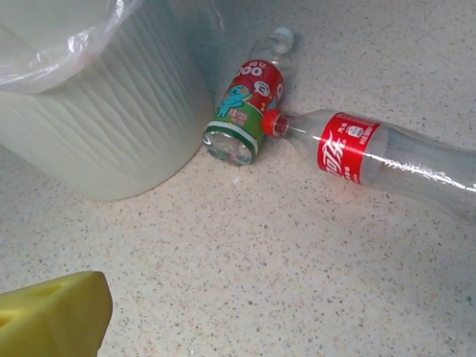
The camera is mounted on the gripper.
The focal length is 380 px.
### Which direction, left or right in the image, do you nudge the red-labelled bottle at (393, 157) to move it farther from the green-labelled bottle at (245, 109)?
right

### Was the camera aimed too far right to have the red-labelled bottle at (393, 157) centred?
no

